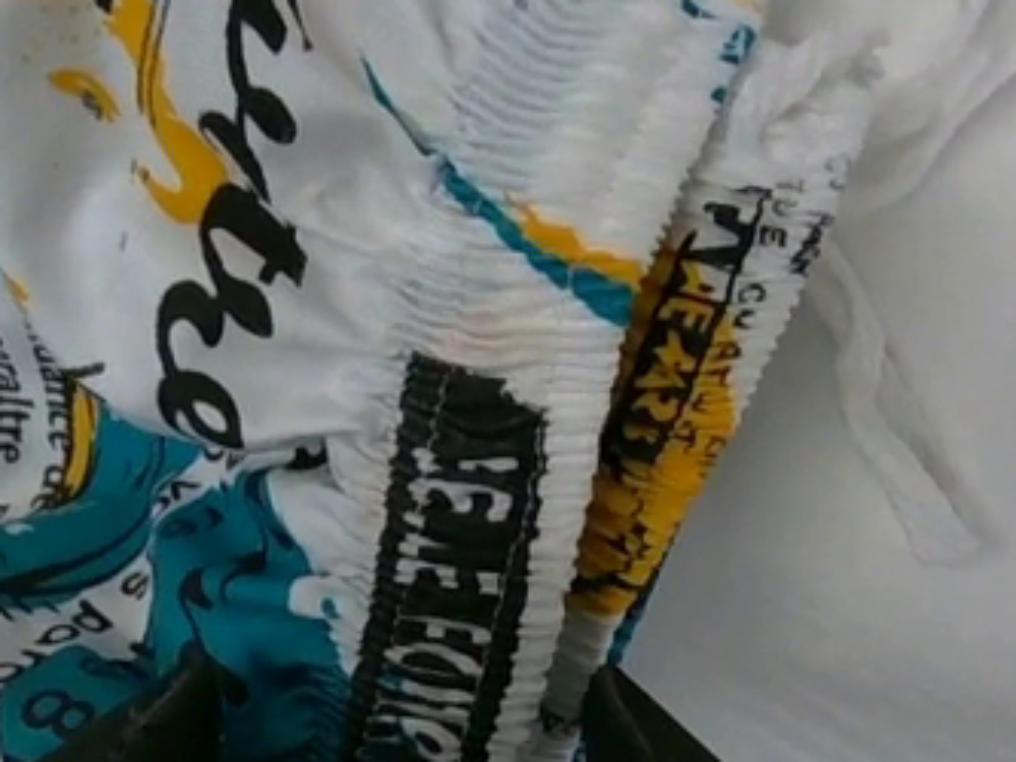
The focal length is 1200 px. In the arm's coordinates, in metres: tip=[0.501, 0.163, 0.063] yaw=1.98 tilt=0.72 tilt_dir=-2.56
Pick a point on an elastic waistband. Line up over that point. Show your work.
Elastic waistband: pixel (465, 620)
Where the gripper would land: (398, 690)
Gap right in the picture ≈ 0.009 m
Gap up in the picture ≈ 0.011 m
Picture right, in the arm's axes = (cos(yaw), sin(yaw)) = (cos(1.98), sin(1.98)) = (-0.398, 0.917)
Picture up, in the arm's axes = (-sin(yaw), cos(yaw)) = (-0.917, -0.398)
Move = gap right × picture right + gap up × picture up = 0.009 × (-0.398, 0.917) + 0.011 × (-0.917, -0.398) = (-0.014, 0.004) m
Goal = tip + move = (0.501, 0.163) + (-0.014, 0.004) = (0.487, 0.167) m
Length of the move = √((-0.014)² + 0.004²) = 0.015 m
Lined up before moving (within 0.02 m)? 0.015 < 0.02, so yes
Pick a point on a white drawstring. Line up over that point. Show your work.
White drawstring: pixel (907, 455)
Where the gripper would land: (398, 690)
Gap right in the picture ≈ 0.068 m
Gap up in the picture ≈ 0.026 m
Picture right, in the arm's axes = (cos(yaw), sin(yaw)) = (cos(1.98), sin(1.98)) = (-0.398, 0.917)
Picture up, in the arm's axes = (-sin(yaw), cos(yaw)) = (-0.917, -0.398)
Move = gap right × picture right + gap up × picture up = 0.068 × (-0.398, 0.917) + 0.026 × (-0.917, -0.398) = (-0.051, 0.052) m
Goal = tip + move = (0.501, 0.163) + (-0.051, 0.052) = (0.450, 0.215) m
Length of the move = √((-0.051)² + 0.052²) = 0.073 m
Lined up before moving (within 0.02 m)? 0.073 ≥ 0.02, so no
